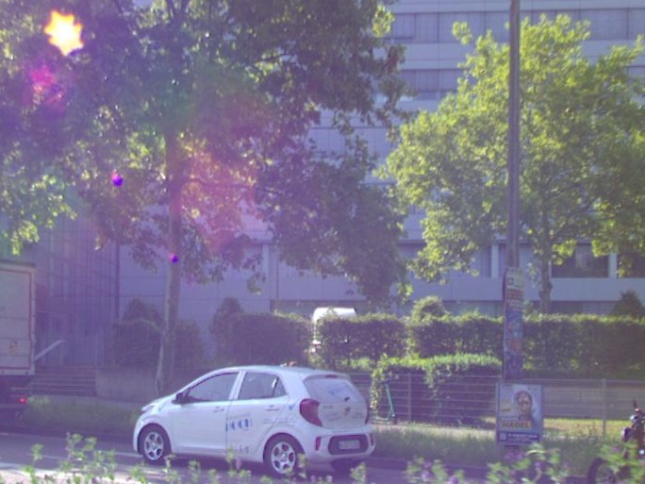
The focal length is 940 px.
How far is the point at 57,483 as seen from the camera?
35.5 ft

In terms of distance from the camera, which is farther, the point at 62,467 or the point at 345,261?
the point at 345,261

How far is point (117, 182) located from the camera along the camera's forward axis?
22.8 meters

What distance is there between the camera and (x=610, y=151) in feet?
120

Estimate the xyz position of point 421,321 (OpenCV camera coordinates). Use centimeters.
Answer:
(317, 253, 3083)

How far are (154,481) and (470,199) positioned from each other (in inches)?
1059

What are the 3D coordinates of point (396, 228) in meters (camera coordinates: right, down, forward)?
(1.36, -0.23, 18.14)

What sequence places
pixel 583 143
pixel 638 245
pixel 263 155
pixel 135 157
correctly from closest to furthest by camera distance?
pixel 263 155 → pixel 135 157 → pixel 583 143 → pixel 638 245

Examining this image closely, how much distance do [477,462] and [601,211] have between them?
26.4 metres

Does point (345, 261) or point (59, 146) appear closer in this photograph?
point (59, 146)

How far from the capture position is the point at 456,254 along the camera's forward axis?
40774 mm

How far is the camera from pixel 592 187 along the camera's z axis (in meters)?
36.8

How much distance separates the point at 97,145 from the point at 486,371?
11.5 meters

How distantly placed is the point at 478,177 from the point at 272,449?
28.3 metres

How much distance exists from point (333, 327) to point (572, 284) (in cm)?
2917

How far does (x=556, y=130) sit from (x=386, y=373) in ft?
43.8

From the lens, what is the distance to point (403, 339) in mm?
30580

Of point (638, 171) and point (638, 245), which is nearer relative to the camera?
point (638, 171)

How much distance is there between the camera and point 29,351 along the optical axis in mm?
18548

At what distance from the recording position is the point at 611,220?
36.0 m

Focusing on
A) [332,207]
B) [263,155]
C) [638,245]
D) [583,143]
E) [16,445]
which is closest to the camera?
[16,445]

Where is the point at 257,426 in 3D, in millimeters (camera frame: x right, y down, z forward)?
(-858, 2386, 12332)

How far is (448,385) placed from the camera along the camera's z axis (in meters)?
25.3
